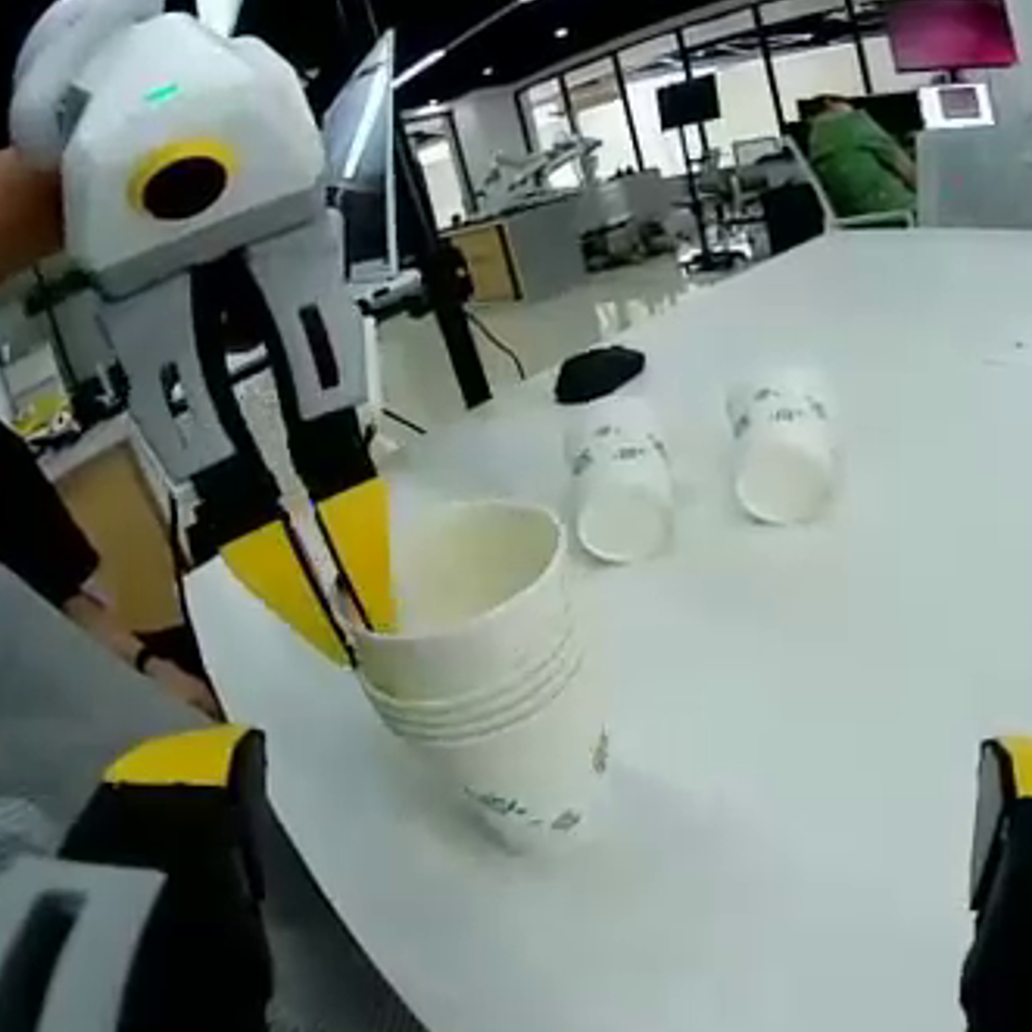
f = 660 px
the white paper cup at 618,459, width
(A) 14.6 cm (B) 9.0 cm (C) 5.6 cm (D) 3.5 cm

C

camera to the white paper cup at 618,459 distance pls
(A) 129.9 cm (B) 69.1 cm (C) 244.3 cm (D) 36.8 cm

D

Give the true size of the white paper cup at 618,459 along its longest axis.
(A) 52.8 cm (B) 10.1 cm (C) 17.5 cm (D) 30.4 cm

B

